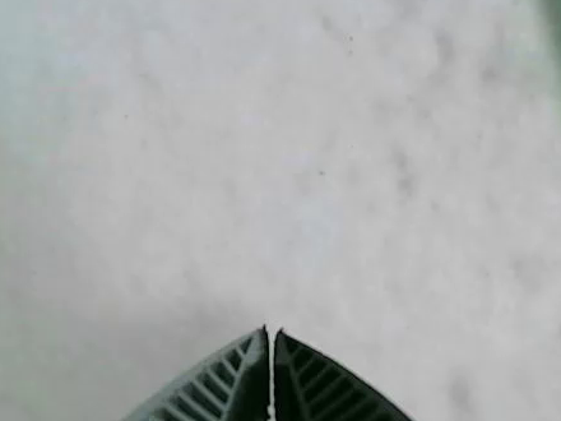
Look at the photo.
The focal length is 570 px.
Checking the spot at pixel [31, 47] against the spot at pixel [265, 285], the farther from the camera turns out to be the spot at pixel [31, 47].
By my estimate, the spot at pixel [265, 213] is 179 mm from the camera.
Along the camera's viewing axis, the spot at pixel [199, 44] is 195 mm out.
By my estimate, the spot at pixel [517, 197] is 172 mm from the camera.
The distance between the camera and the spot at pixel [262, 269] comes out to 175 mm.
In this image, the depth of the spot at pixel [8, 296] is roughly 182 mm.
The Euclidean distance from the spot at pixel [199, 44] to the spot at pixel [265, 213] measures 62 mm.
